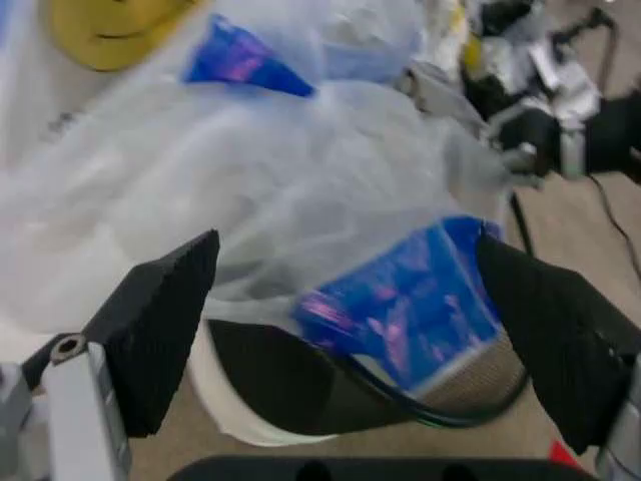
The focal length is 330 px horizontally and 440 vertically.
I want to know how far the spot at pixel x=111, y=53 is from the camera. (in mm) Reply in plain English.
Relative to the camera, the spot at pixel x=111, y=53 sits at a depth of 305 mm.

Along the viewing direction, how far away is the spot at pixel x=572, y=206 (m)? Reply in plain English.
From the lens, the spot at pixel x=572, y=206 is about 0.88 m away.

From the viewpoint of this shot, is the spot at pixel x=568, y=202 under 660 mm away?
no

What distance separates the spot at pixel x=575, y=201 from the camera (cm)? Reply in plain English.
The spot at pixel x=575, y=201 appears at a camera distance of 89 cm.

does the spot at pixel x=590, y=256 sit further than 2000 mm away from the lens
no

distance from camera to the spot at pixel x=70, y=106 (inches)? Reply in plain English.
The spot at pixel x=70, y=106 sits 12 in from the camera.

